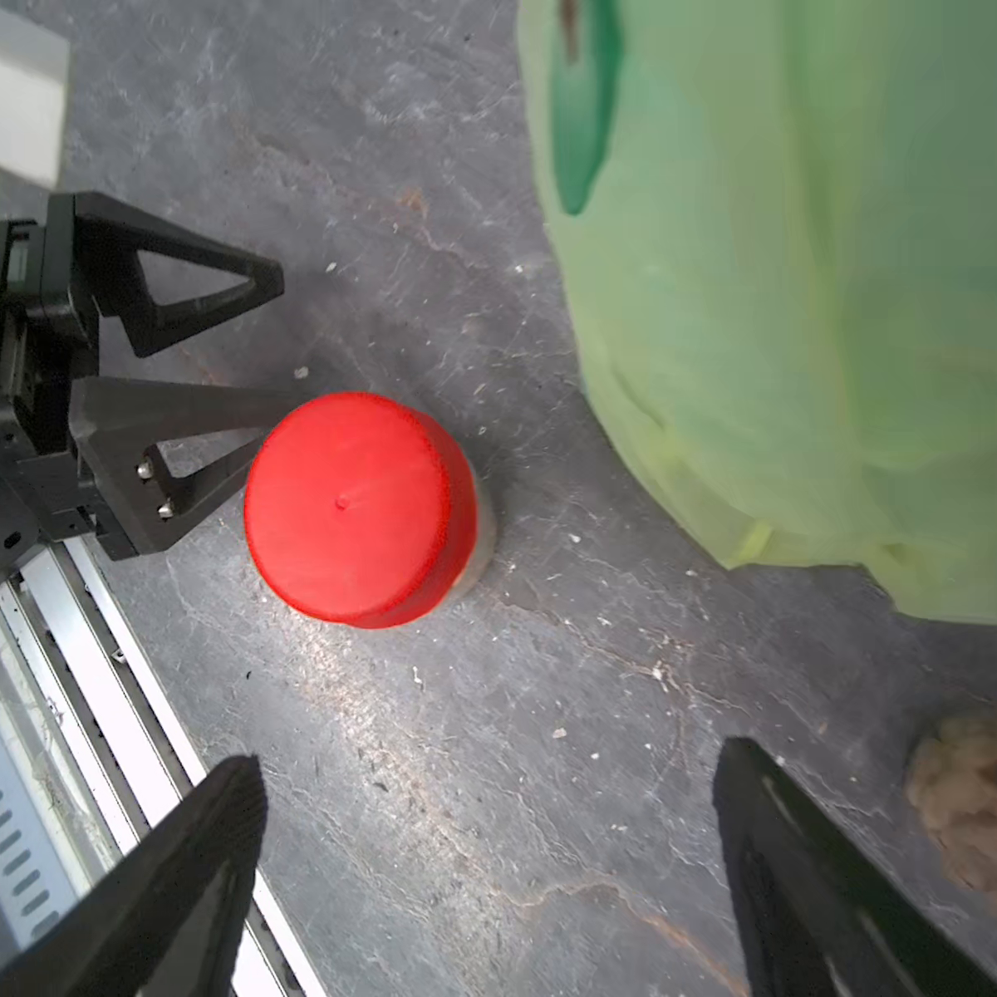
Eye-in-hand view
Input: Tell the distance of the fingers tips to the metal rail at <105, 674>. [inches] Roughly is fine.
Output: It measures 12 in.
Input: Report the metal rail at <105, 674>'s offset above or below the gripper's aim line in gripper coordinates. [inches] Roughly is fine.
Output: It's 5 in down in the gripper's frame.
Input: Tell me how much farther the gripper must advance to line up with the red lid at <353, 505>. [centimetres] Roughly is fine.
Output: Close to 8 cm.
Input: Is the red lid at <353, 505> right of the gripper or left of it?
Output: Left, I think.
